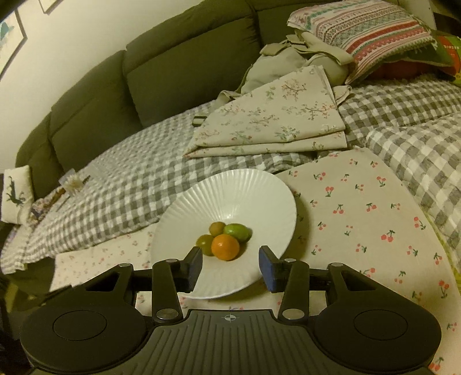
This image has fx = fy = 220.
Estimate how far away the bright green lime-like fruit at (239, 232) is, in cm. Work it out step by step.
True span ≈ 3.5 cm
Edges: (226, 225), (250, 238)
Span in pixels = √((250 - 226)² + (238 - 225)²) = 27 px
Depth = focal length × true span / span in pixels = 220 × 3.5 / 27 = 28.5 cm
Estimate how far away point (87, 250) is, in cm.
43.6
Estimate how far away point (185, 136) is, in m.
0.530
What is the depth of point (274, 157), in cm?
33.9
